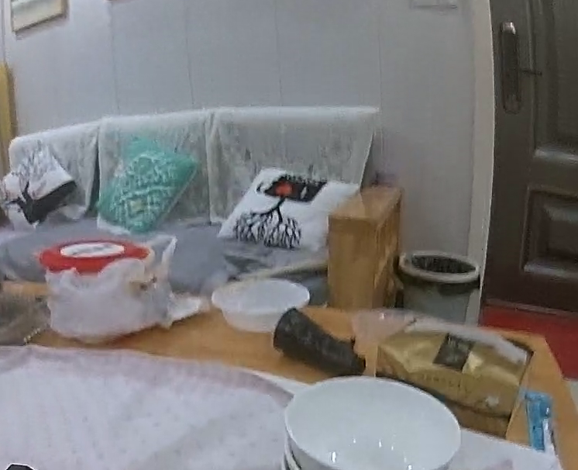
i need the depth for the spot at (321, 368)
[centimetres]

54.8

Quick one: depth of the stacked white ceramic bowls at (370, 433) in centimetres?

31.8

What's the distance from my viewpoint to the spot at (80, 316) in centimetres?

58.5

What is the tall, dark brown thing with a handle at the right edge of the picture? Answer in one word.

Door

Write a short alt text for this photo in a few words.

Cluttered table in front of a sofa

The spot at (312, 463) and the spot at (184, 347): which of them is farther from the lens?

spot at (184, 347)

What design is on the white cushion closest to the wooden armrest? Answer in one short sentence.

It has a black tree design with a patch of red.

